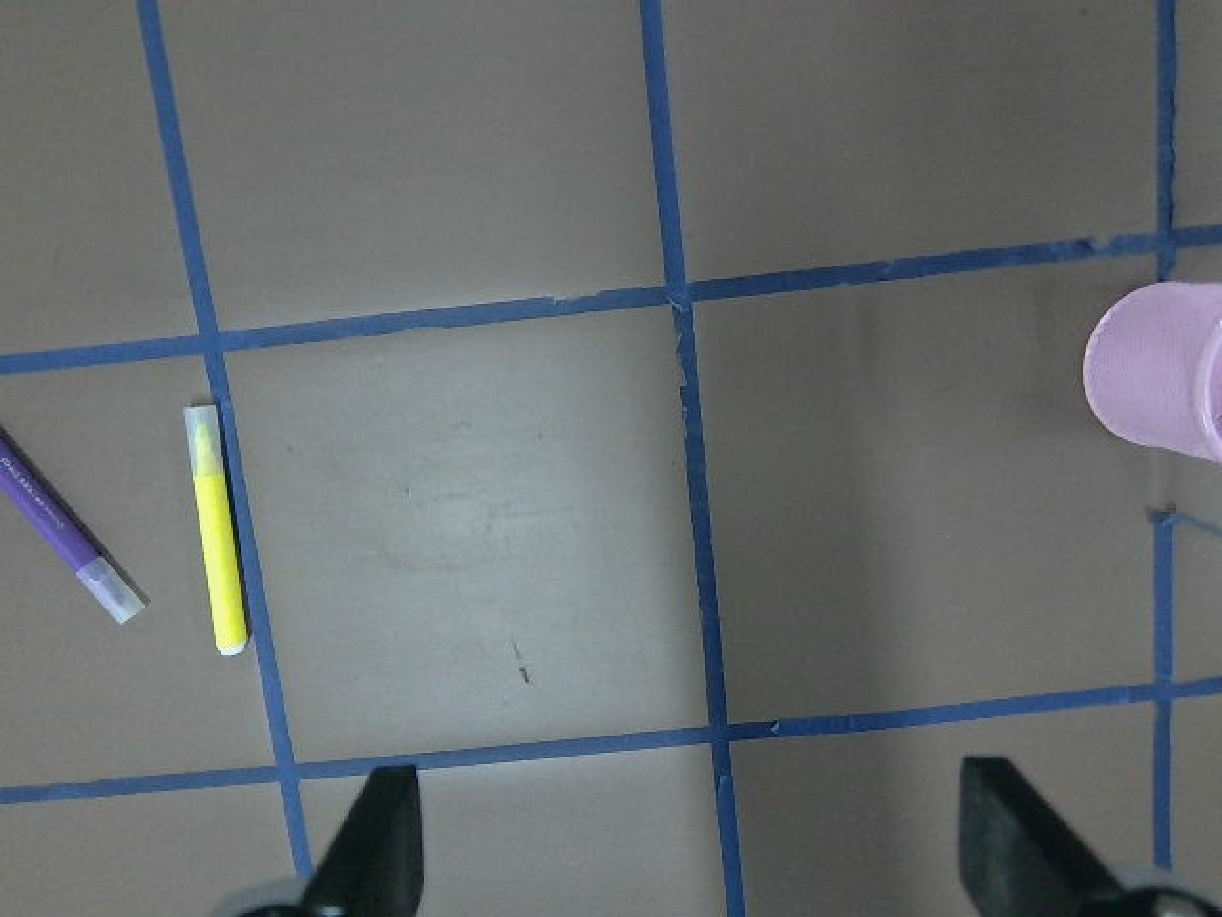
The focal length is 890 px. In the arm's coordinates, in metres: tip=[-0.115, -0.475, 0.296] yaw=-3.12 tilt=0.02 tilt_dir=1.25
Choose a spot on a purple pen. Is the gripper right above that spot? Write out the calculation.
Purple pen: pixel (20, 482)
Where the gripper would land: (648, 494)
Offset right in the picture ≈ -0.326 m
Offset up in the picture ≈ 0.014 m
Picture right, in the arm's axes = (cos(yaw), sin(yaw)) = (cos(-3.12), sin(-3.12)) = (-1.000, -0.022)
Picture up, in the arm's axes = (-sin(yaw), cos(yaw)) = (0.022, -1.000)
Move = offset right · picture right + offset up · picture up = -0.326 · (-1.000, -0.022) + 0.014 · (0.022, -1.000) = (0.326, -0.007) m
New position = tip + move = (-0.115, -0.475) + (0.326, -0.007) = (0.211, -0.482) m
Distance to move = √(0.326² + (-0.007)²) = 0.326 m
Lined up (within 0.02 m)? 0.326 ≥ 0.02, so no
